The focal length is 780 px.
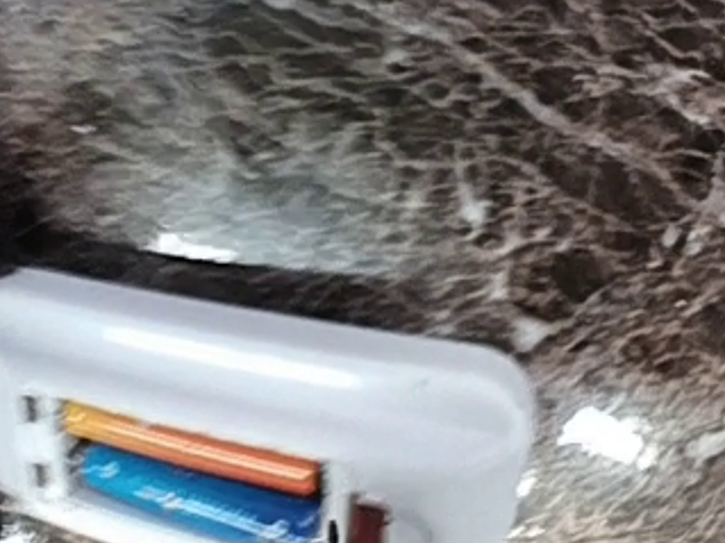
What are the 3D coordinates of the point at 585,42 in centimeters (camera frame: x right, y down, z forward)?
(3.1, -3.1, 10.2)

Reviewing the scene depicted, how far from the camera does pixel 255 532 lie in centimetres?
11.4

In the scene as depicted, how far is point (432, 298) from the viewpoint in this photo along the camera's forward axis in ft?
0.391

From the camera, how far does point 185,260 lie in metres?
0.126

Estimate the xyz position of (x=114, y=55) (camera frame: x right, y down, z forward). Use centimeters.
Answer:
(-4.0, -3.4, 11.7)

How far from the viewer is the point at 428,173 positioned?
11.3cm

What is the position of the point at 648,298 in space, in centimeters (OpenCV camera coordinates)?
(4.3, 0.5, 11.2)

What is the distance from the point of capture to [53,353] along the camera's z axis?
4.56 inches

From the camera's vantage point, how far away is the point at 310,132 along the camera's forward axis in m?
0.114

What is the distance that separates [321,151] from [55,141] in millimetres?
47

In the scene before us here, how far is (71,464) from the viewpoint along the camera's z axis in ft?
0.397

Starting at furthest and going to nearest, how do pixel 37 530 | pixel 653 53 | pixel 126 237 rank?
1. pixel 37 530
2. pixel 126 237
3. pixel 653 53

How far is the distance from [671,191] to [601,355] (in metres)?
0.027

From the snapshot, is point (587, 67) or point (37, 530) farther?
point (37, 530)

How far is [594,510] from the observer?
0.412ft

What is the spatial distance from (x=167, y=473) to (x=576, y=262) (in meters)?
0.070

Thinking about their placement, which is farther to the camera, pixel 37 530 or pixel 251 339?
pixel 37 530

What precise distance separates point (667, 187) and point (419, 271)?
39 mm

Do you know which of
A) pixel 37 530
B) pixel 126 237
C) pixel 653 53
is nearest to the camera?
pixel 653 53

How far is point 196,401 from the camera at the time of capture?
0.367ft

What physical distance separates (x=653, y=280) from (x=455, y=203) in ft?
0.105

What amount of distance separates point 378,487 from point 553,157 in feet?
0.174
